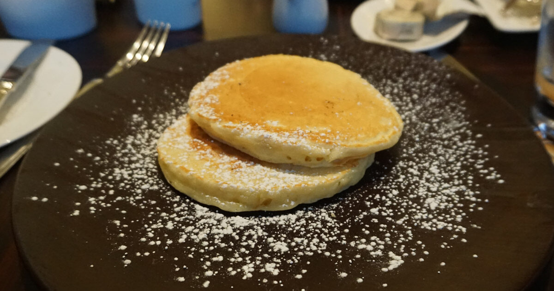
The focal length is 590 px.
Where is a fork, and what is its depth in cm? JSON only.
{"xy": [136, 52], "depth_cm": 43.2}
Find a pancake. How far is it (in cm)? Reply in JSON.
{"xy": [243, 172], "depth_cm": 29.0}
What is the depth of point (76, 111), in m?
0.326
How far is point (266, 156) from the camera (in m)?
0.289
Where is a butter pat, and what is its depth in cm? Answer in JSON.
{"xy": [399, 25], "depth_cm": 44.2}
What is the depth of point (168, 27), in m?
0.464
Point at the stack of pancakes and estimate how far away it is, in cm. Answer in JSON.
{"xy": [277, 135], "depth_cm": 28.3}
